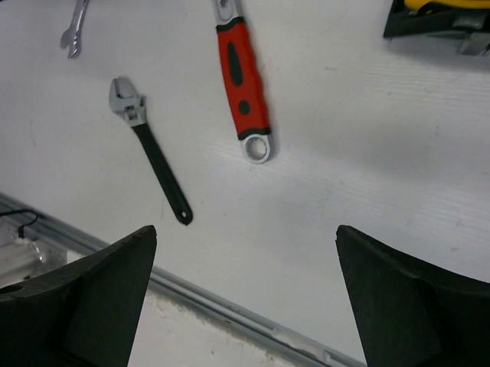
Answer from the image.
Prompt: If the robot turned its wrist camera as little as possible so that the small silver open-ended wrench at column 72, row 36 ended up dead centre, would it turn right or left?
Response: Left

Prompt: Which direction should the small silver open-ended wrench at column 72, row 36 be nudged, right or left, to bring it sideways toward the red-handled adjustable wrench at column 242, row 78 in the picture?
Response: Right

